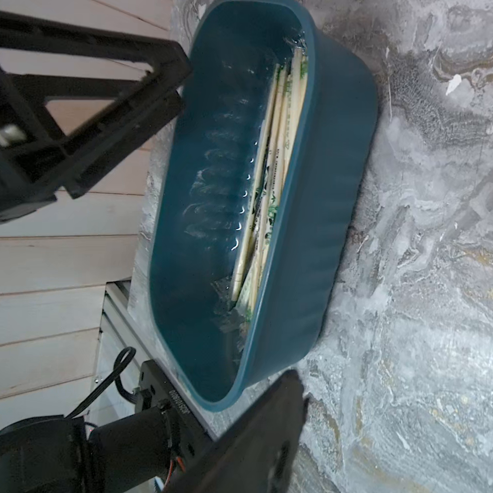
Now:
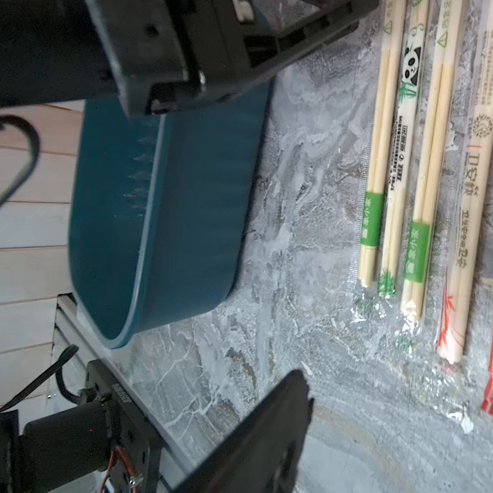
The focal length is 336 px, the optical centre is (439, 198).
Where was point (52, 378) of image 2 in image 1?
[96, 363]
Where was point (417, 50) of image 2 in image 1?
out of view
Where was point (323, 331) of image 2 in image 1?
[426, 410]
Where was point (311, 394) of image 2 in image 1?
[406, 466]
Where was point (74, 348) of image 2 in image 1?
[132, 352]
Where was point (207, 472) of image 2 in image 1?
on the gripper
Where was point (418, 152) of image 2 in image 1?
out of view
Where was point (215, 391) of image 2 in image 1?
hidden
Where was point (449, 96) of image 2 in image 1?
out of view
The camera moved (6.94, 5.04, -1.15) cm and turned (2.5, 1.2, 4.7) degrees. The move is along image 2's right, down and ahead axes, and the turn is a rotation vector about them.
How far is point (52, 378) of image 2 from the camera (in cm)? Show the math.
Same point in image 1: (96, 363)
Lens distortion: small, but non-square pixels can throw off triangulation
Estimated depth: about 51.9 cm
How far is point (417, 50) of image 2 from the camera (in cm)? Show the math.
Same point in image 1: out of view, so can't triangulate
Estimated depth: about 17.2 cm
